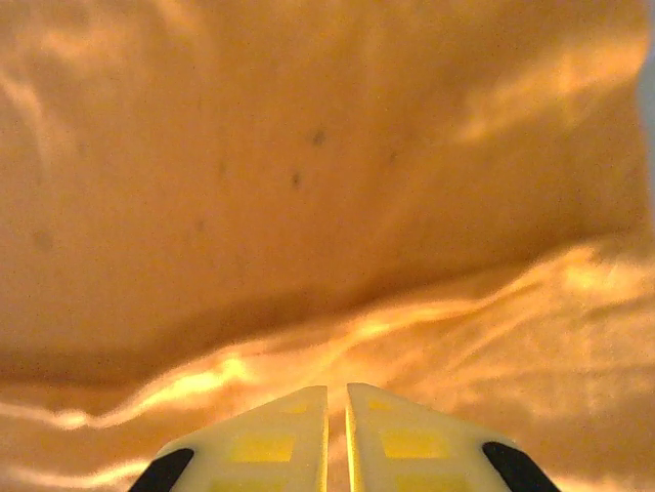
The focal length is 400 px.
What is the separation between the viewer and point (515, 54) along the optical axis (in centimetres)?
11.6

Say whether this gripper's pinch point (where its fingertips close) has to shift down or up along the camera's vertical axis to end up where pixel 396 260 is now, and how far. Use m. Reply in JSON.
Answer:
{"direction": "up", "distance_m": 0.032}

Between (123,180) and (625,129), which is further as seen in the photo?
(123,180)

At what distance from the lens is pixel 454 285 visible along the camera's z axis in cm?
13.4

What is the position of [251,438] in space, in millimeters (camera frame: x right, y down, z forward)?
(-14, 34, 71)

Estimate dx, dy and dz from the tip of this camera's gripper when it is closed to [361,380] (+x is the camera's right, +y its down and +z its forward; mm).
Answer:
(10, 13, 53)

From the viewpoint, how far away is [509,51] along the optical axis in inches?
4.58

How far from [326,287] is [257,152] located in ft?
0.169

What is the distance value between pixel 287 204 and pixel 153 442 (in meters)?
0.117

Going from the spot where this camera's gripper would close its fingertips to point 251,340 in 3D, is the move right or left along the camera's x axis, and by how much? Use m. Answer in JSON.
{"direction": "left", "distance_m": 0.031}

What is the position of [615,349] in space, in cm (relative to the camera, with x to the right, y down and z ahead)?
(9.5, 3.4, 13.1)

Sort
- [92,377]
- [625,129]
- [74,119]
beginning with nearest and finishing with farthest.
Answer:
[625,129], [74,119], [92,377]

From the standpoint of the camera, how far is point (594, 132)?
0.118 metres

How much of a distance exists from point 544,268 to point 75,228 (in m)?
0.167

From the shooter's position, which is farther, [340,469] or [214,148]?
[340,469]

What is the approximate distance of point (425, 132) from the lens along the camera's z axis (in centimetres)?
12.4

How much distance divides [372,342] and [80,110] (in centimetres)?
13.1

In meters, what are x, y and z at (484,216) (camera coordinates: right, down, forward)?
(0.049, -0.010, 0.128)

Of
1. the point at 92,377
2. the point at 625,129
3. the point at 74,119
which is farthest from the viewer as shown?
the point at 92,377

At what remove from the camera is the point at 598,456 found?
14.0 centimetres

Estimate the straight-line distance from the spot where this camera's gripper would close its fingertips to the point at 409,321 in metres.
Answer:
0.053

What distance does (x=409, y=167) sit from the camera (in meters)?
0.127

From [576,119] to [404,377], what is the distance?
0.101 meters

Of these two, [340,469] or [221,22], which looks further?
[340,469]

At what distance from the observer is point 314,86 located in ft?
0.413

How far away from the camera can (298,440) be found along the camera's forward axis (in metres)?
0.066

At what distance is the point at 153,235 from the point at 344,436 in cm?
10.4
